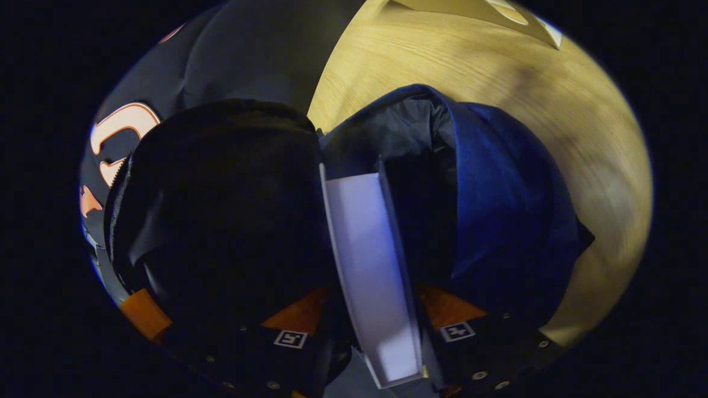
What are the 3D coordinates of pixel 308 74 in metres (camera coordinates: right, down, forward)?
(-0.117, -0.349, 0.376)

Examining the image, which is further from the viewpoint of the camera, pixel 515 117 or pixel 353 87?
pixel 353 87

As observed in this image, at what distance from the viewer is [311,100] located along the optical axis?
0.448 metres

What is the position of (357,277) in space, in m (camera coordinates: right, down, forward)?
(0.001, 0.045, 0.089)

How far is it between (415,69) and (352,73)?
0.477 ft

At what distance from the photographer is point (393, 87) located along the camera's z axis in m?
0.204

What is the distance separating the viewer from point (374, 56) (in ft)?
0.717

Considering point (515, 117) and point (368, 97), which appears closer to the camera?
point (515, 117)

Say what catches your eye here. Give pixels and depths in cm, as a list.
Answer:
- thick white-edged book [366,262]: 9.1 cm

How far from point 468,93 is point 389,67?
0.130m

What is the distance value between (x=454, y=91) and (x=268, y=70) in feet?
1.263

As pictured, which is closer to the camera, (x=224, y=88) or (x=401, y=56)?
(x=401, y=56)

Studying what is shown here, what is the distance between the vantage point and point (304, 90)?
0.416 m

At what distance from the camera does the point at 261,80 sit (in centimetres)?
31.9

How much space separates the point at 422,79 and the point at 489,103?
0.089 meters

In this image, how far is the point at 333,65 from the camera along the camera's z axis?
31.9 cm

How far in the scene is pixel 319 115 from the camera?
0.394 m

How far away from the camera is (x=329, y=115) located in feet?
1.162
